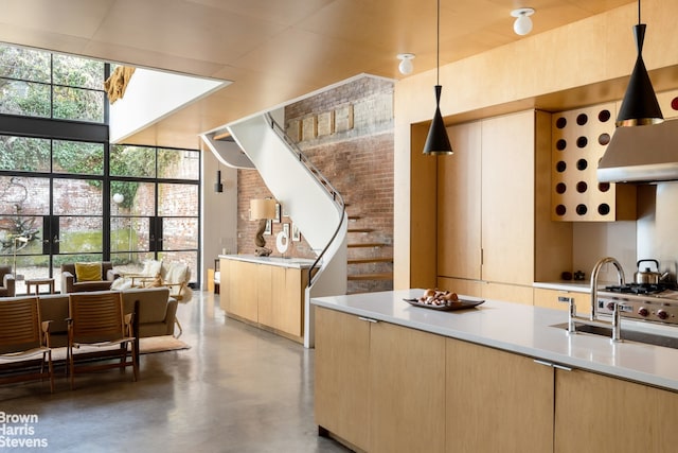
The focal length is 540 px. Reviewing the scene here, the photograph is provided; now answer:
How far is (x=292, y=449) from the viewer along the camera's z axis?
3.75m

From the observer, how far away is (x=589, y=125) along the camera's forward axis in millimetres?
5070

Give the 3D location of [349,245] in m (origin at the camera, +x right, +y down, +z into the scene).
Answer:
(0.14, 0.26, 7.41)

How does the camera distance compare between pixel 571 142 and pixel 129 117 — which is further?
pixel 129 117

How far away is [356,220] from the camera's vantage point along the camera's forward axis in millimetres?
8430

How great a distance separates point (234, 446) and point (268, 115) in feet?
21.4

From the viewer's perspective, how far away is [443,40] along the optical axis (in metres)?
4.75

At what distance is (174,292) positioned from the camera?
8.66 metres

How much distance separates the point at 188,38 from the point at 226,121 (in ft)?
12.8

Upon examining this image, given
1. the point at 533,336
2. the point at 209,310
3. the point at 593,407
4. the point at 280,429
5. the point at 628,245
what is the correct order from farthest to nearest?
the point at 209,310 > the point at 628,245 > the point at 280,429 > the point at 533,336 > the point at 593,407

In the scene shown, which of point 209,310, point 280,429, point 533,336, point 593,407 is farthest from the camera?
point 209,310

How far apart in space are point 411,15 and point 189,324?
599 centimetres

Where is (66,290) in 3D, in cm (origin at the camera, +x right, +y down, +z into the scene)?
(-459, 107, 909)

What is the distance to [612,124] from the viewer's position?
15.9 ft

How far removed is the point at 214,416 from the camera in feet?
14.4

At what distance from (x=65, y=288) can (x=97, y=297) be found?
4420 millimetres

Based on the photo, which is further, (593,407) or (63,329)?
(63,329)

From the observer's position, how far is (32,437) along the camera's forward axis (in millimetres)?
3945

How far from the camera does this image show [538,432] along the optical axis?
2480 millimetres

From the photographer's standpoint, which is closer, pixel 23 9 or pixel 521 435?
pixel 521 435

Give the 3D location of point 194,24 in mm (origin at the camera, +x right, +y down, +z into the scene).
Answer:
(-1183, -1647, 4418)

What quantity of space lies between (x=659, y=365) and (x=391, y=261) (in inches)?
219

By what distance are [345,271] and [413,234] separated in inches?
58.3
